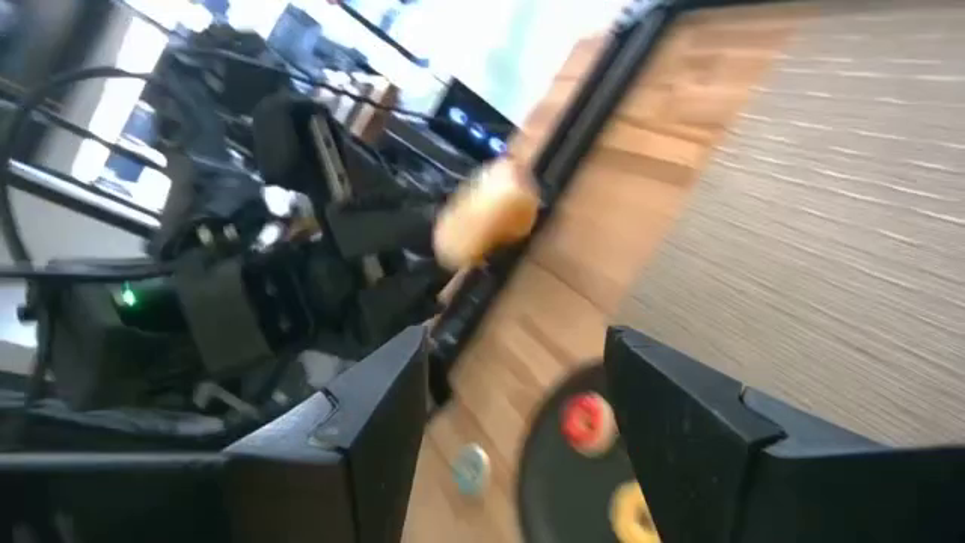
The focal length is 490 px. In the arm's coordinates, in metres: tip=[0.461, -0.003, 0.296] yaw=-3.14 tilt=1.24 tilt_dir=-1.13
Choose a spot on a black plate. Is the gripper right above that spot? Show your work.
Black plate: at (567, 481)
Where the gripper would land: (943, 527)
Offset right in the image ≈ -0.235 m
Offset up in the image ≈ 0.067 m
Image right, in the arm's axes = (cos(yaw), sin(yaw)) = (cos(-3.14), sin(-3.14)) = (-1.000, -0.002)
Image up, in the arm's axes = (-sin(yaw), cos(yaw)) = (0.002, -1.000)
Move = offset right · image right + offset up · image up = -0.235 · (-1.000, -0.002) + 0.067 · (0.002, -1.000) = (0.235, -0.067) m
Target = tip + move = (0.461, -0.003) + (0.235, -0.067) = (0.696, -0.070) m
Length of the move = √(0.235² + (-0.067)²) = 0.244 m
Lined up (within 0.02 m)? 0.244 ≥ 0.02, so no
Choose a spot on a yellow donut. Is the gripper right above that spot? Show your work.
Yellow donut: at (631, 521)
Where the gripper would land: (943, 527)
Offset right in the image ≈ -0.171 m
Offset up in the image ≈ 0.025 m
Image right, in the arm's axes = (cos(yaw), sin(yaw)) = (cos(-3.14), sin(-3.14)) = (-1.000, -0.002)
Image up, in the arm's axes = (-sin(yaw), cos(yaw)) = (0.002, -1.000)
Move = offset right · image right + offset up · image up = -0.171 · (-1.000, -0.002) + 0.025 · (0.002, -1.000) = (0.171, -0.025) m
Target = tip + move = (0.461, -0.003) + (0.171, -0.025) = (0.632, -0.028) m
Length of the move = √(0.171² + (-0.025)²) = 0.173 m
Lined up (within 0.02 m)? 0.173 ≥ 0.02, so no
